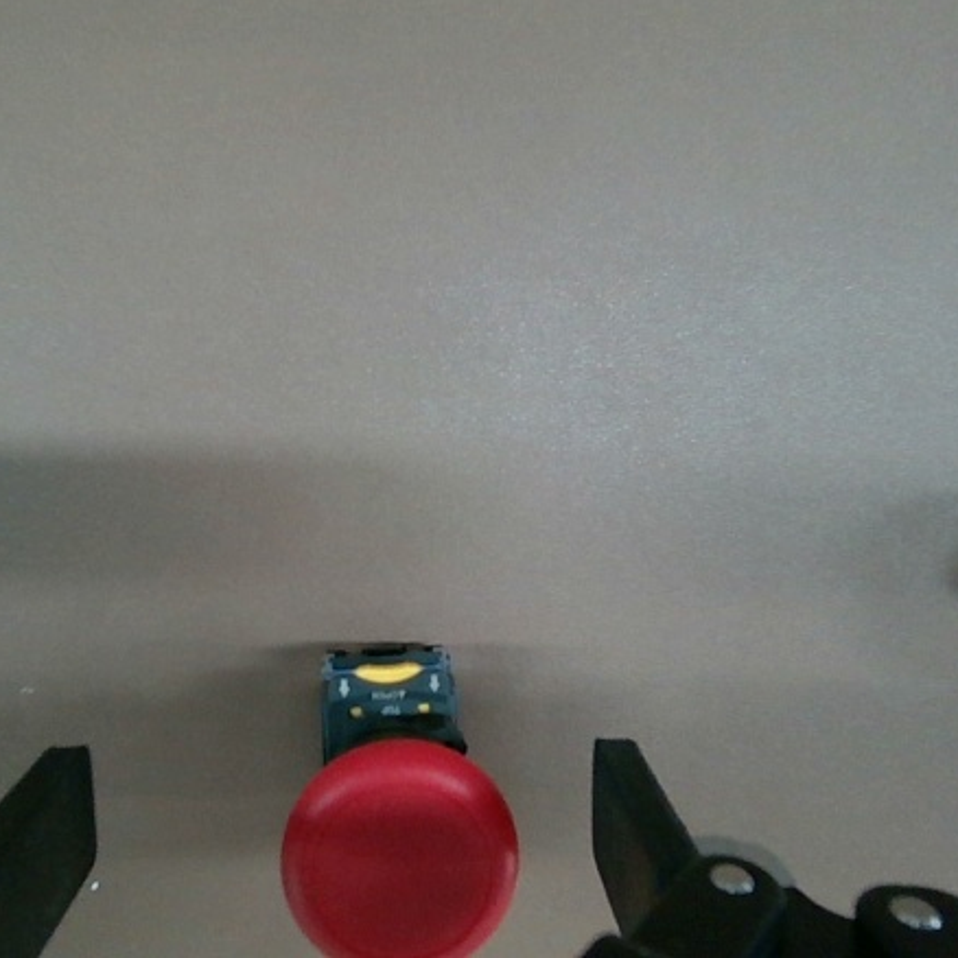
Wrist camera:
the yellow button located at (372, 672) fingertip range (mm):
19
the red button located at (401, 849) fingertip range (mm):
31
